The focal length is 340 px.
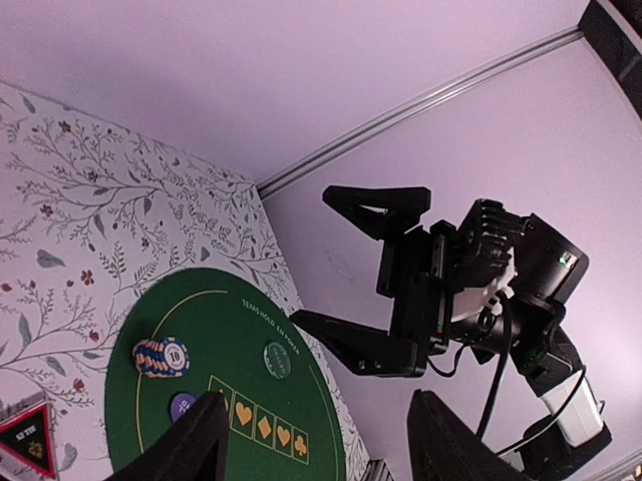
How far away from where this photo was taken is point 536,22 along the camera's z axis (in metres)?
0.542

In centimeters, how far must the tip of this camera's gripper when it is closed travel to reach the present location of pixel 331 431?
57.0

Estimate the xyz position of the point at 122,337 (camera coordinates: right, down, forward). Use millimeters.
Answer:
(-197, 103, 297)

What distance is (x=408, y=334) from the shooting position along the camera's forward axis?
21.2 centimetres

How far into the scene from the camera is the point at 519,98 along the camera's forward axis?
2.169 feet

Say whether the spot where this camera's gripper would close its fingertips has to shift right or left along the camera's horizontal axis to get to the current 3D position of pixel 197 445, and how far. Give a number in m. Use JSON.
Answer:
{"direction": "left", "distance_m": 0.029}

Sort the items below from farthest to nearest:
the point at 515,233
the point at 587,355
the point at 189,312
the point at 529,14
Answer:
the point at 587,355 → the point at 529,14 → the point at 189,312 → the point at 515,233

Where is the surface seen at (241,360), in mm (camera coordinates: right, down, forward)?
(-108, 175, 452)

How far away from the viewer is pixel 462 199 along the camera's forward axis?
0.695 meters

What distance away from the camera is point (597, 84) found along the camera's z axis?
23.24 inches

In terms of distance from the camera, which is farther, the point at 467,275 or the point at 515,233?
the point at 467,275

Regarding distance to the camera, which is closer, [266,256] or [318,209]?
[266,256]

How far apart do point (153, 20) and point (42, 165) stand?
0.199 meters

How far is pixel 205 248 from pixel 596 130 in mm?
870

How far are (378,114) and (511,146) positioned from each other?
1.021 ft

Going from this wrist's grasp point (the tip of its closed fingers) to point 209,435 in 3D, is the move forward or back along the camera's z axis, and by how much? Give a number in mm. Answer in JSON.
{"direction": "back", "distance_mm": 17}

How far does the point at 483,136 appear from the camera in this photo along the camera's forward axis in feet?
2.256

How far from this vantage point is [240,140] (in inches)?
24.21

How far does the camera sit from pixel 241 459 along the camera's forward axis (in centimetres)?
34.8

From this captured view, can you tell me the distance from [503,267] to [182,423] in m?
0.163

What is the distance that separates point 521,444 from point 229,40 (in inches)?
27.22

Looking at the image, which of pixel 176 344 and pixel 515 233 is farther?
pixel 176 344

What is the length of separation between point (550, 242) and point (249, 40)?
0.413m

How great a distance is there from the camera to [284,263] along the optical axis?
2.442 feet

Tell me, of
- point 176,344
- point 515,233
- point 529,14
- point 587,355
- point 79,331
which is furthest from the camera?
point 587,355

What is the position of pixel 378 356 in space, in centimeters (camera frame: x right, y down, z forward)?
(3.6, 7.2, 19.5)

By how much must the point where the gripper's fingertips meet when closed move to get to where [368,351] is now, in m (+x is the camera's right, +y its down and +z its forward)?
(0.030, 0.018, 0.103)
